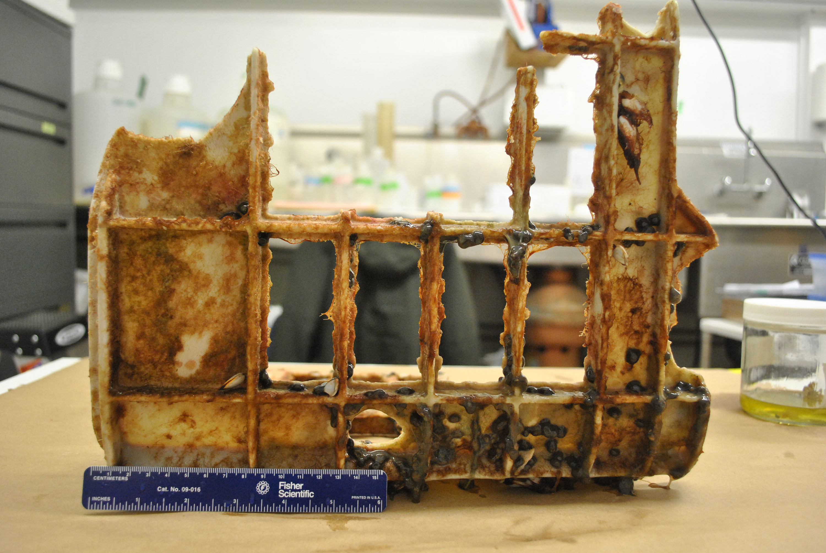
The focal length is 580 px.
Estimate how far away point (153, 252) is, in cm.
32.6
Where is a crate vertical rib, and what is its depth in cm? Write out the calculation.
Position in the image: (252, 237)
Opposite edges: (252, 465), (258, 52)
Span in pixels = sqrt((258 - 252)^2 + (465 - 52)^2) = 413 px
True span ≈ 23.1 cm
Depth = focal length * true span / span in pixels = 580 * 23.1 / 413 = 32.4 cm
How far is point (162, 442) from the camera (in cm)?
33.1
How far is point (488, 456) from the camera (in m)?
0.339
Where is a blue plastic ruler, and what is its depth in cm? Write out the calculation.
Position in the image: (234, 488)
Opposite edges: (85, 486), (385, 491)
Span in pixels = sqrt((385 - 85)^2 + (491 - 486)^2) = 300 px
True span ≈ 16.0 cm
Depth = focal length * true span / span in pixels = 580 * 16.0 / 300 = 30.9 cm
